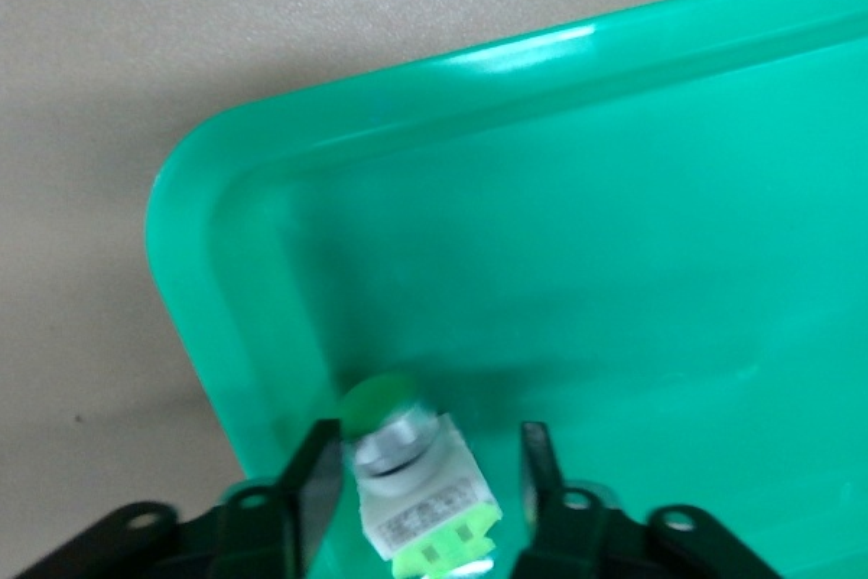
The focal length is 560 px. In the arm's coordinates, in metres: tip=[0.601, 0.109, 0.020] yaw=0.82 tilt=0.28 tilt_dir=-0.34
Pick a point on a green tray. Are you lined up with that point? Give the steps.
Green tray: pixel (628, 228)
Going straight down, the gripper lands at: (429, 448)
Offset right in the picture ≈ 0.067 m
Offset up in the picture ≈ 0.056 m
Picture right, in the arm's axes = (cos(yaw), sin(yaw)) = (cos(0.82), sin(0.82)) = (0.682, 0.731)
Picture up, in the arm's axes = (-sin(yaw), cos(yaw)) = (-0.731, 0.682)
Move = offset right · picture right + offset up · picture up = 0.067 · (0.682, 0.731) + 0.056 · (-0.731, 0.682) = (0.005, 0.087) m
Goal = tip + move = (0.601, 0.109) + (0.005, 0.087) = (0.606, 0.196) m
Distance to move = √(0.005² + 0.087²) = 0.087 m
Lined up (within 0.02 m)? 0.087 ≥ 0.02, so no
